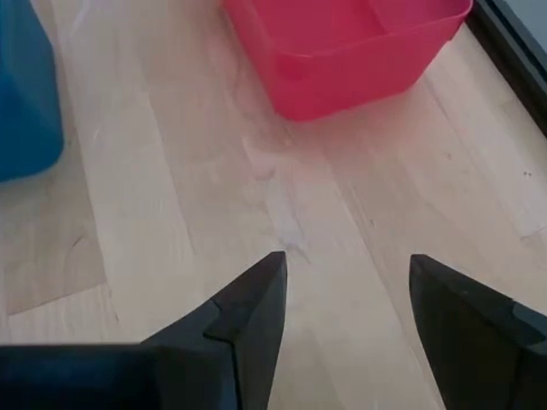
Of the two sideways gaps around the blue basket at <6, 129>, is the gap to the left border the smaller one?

yes

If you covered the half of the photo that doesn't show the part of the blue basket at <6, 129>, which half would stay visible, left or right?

left

